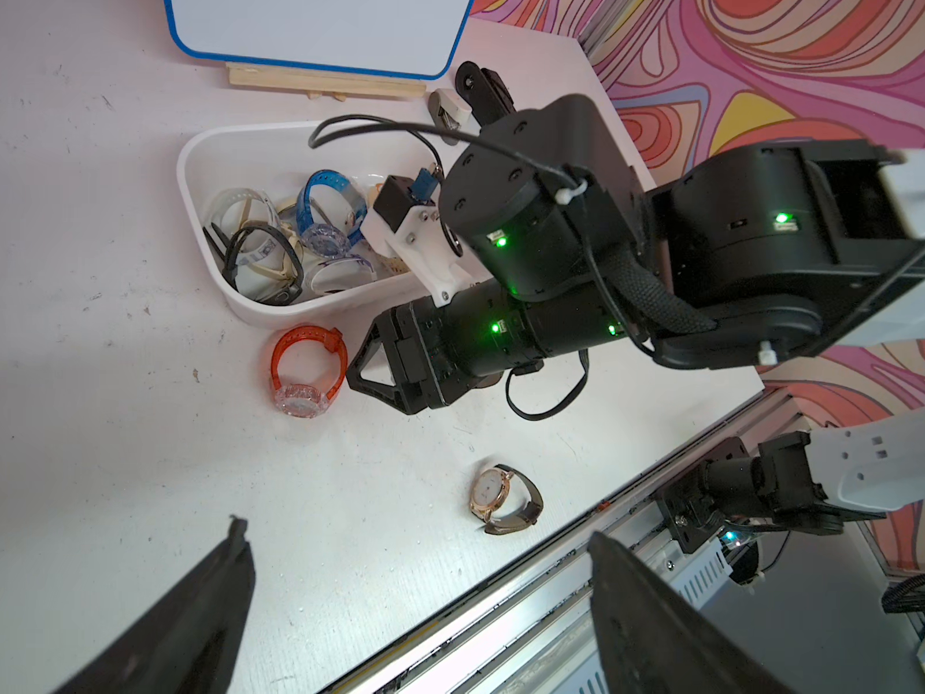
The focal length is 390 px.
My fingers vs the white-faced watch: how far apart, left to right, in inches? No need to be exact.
3 inches right
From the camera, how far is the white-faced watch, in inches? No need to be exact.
14 inches
